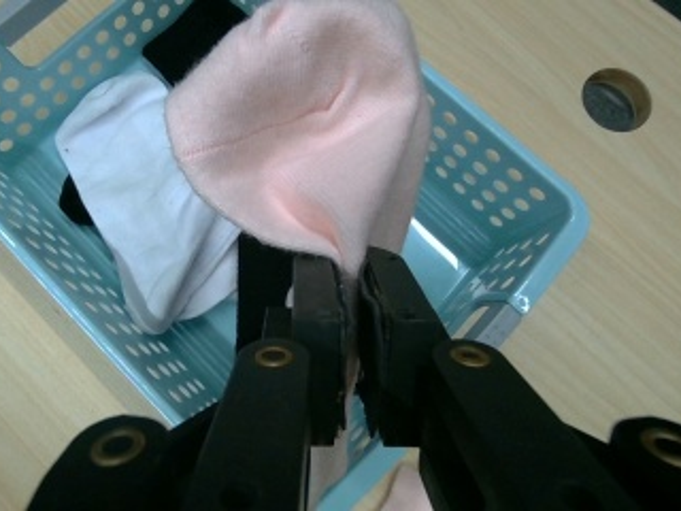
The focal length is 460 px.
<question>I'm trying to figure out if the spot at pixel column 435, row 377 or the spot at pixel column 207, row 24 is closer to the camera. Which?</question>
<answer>spot at pixel column 435, row 377</answer>
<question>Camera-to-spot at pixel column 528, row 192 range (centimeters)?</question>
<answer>25.1</answer>
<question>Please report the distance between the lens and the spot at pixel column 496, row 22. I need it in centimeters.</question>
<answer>34.5</answer>
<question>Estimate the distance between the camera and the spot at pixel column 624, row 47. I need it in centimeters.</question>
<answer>35.1</answer>
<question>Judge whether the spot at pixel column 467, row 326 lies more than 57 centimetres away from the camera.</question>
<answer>nope</answer>
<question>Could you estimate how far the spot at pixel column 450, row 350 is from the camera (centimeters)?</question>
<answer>7.4</answer>
